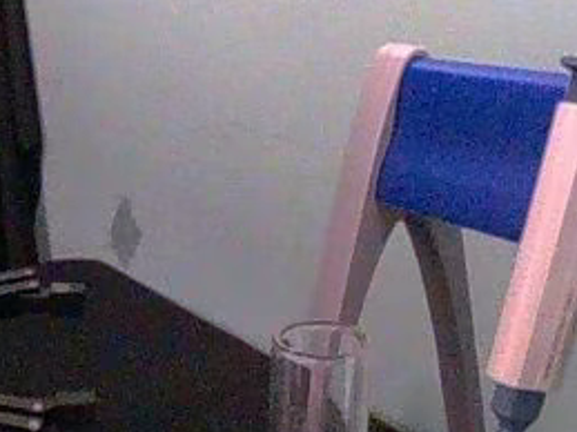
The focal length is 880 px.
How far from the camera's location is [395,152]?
0.404 metres

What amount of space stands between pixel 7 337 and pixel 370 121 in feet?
1.608

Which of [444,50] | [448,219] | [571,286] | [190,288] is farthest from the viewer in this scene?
[190,288]

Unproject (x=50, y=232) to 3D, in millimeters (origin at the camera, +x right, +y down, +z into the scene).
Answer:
(-288, 20, 1056)

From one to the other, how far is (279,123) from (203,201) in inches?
5.50

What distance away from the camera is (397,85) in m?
0.403

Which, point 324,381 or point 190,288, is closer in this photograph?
point 324,381

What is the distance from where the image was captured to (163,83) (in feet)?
2.589

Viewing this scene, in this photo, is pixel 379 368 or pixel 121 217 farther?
pixel 121 217

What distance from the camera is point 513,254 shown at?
1.707 feet

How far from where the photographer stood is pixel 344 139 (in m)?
0.612

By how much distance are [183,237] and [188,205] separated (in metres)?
0.032

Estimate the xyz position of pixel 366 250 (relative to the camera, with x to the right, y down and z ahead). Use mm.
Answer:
(36, 16, 414)

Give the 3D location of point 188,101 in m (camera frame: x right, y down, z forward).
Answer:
(-0.087, -0.100, 0.764)

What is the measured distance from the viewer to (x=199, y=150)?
2.503 ft

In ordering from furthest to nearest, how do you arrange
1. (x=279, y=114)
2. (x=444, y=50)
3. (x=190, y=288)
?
1. (x=190, y=288)
2. (x=279, y=114)
3. (x=444, y=50)

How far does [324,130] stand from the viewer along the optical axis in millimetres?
628

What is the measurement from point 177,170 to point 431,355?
322mm

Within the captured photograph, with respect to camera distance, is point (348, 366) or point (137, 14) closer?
point (348, 366)

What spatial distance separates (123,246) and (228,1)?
325 mm

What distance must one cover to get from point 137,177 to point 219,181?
144 mm

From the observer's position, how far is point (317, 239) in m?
0.657

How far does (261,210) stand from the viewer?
0.707 m
